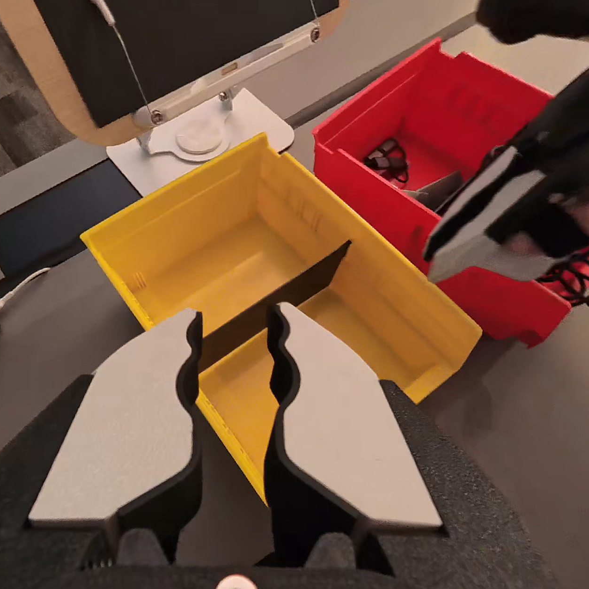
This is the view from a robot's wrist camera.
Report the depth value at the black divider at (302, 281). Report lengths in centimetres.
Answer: 37.6 cm
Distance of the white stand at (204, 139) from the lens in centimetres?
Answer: 52.2 cm
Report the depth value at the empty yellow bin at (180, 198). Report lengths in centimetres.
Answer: 37.7 cm
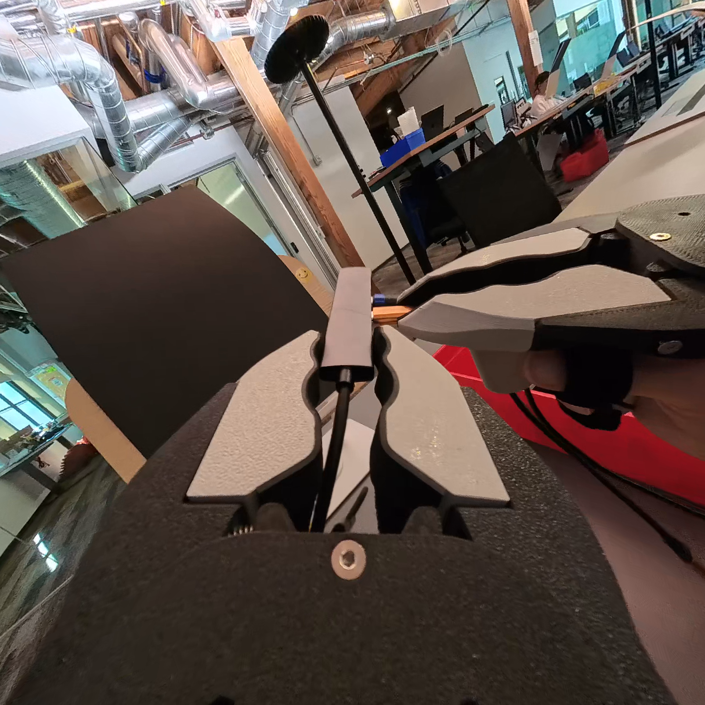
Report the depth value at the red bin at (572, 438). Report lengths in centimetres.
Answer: 29.9 cm
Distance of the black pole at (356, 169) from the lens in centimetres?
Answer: 182.1 cm
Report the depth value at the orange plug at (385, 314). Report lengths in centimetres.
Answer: 14.5 cm
